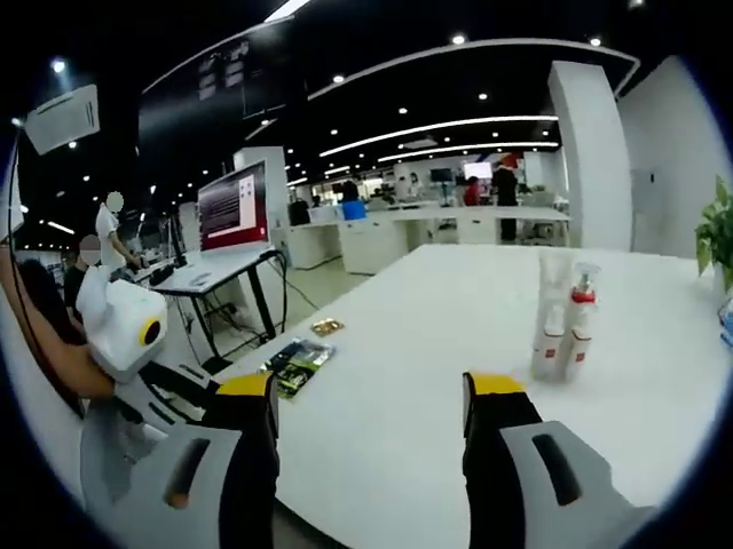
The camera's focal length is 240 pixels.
Depth of pixel (x=529, y=272) from the viewer in millimeters? Tell me briefly.

Pixel (x=529, y=272) sits 650 mm from the camera.

Estimate depth: pixel (x=418, y=443). (Unit: millimeters) Tell me briefly.

The distance from the camera to pixel (x=418, y=443) is 223 mm.

Checking: how far is pixel (x=464, y=345) from my camera right now in millimeters? Tell me briefly.

Relative to the camera, pixel (x=464, y=345) sits at a depth of 391 mm.

Measure how much further back pixel (x=317, y=237) is relative to pixel (x=462, y=429). (Unit: millimeters) Tell me briefly.

The additional distance from the camera to pixel (x=317, y=237), beyond pixel (x=462, y=429), is 3687 mm.

